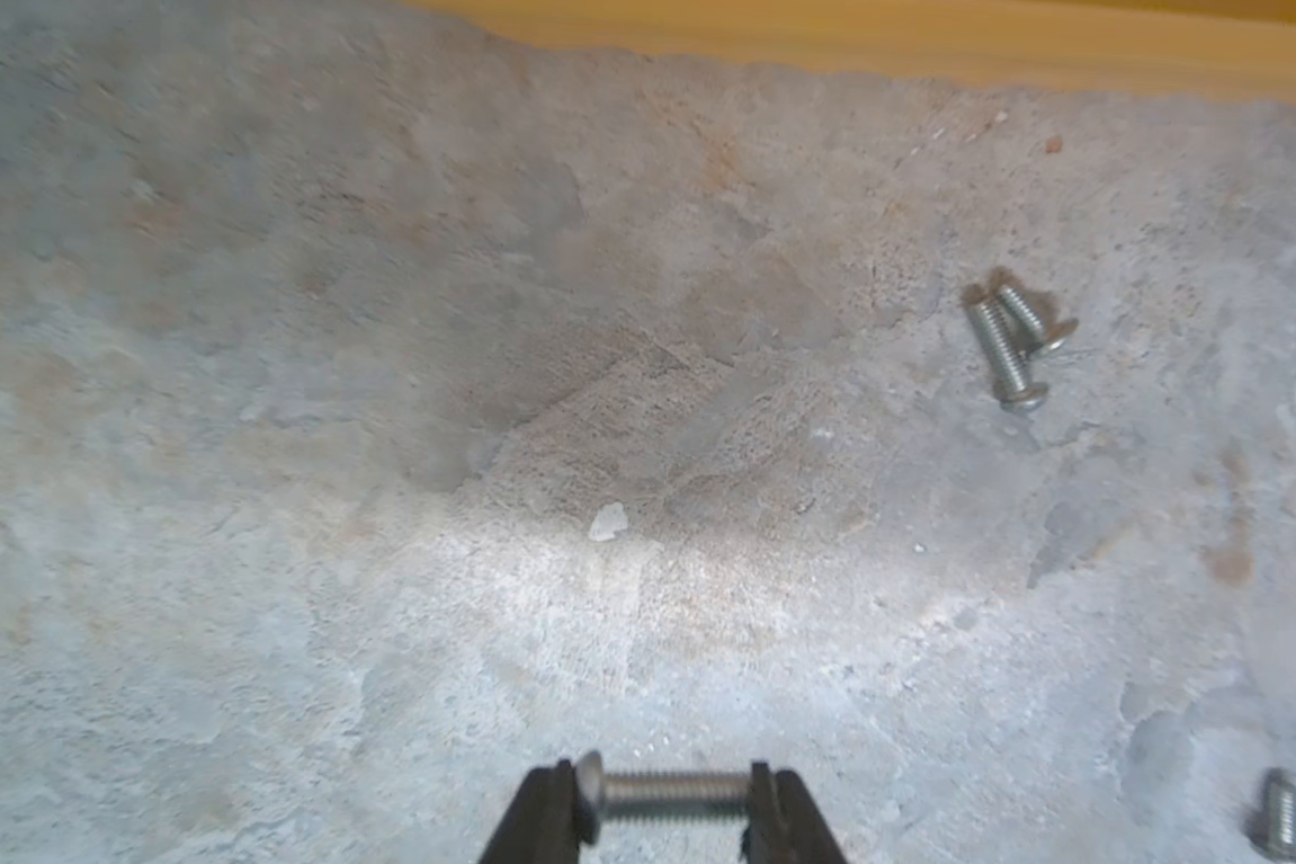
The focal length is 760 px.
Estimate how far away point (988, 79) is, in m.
0.146
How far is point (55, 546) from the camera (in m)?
0.160
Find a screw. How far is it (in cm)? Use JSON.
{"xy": [1019, 392], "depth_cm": 15.3}
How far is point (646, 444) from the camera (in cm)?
15.7
